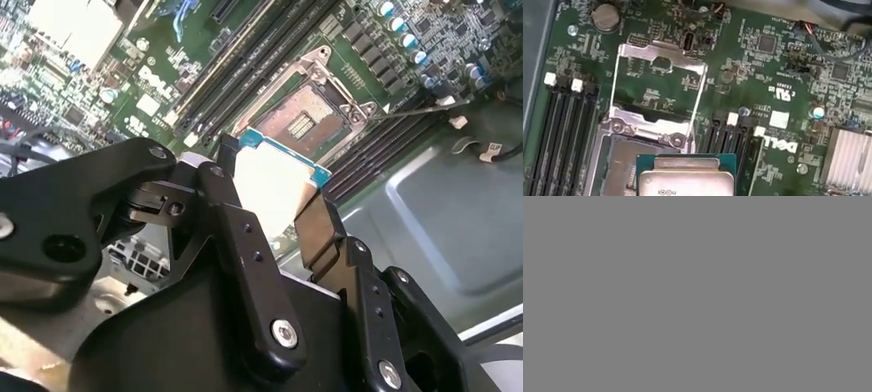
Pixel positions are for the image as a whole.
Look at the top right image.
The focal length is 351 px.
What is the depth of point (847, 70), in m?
0.26
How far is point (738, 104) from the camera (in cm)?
26.5
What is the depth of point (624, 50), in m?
0.26
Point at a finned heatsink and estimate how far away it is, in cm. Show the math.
Location: (857, 158)
Opposite edges: (853, 190), (866, 134)
Apparent size = sqrt((866 - 853)**2 + (190 - 134)**2) = 57 px
Physical size ~ 4.1 cm
Distance = focal length * physical size / apparent size = 351 * 4.1 / 57 = 25.2 cm
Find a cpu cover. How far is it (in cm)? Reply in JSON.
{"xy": [659, 50], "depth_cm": 26.5}
